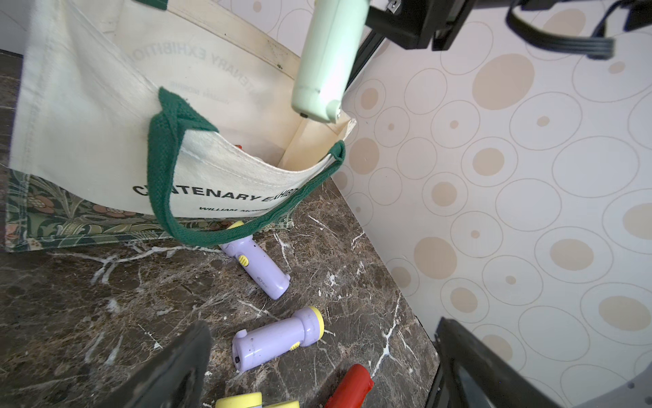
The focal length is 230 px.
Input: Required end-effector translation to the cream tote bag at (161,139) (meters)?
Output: It needs 0.097 m left, 0.058 m up and 0.077 m forward.
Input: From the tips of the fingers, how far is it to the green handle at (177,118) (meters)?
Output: roughly 0.136 m
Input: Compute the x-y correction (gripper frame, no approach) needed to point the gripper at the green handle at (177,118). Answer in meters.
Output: The alignment correction needed for the green handle at (177,118) in the tool frame is 0.086 m left and 0.070 m up.
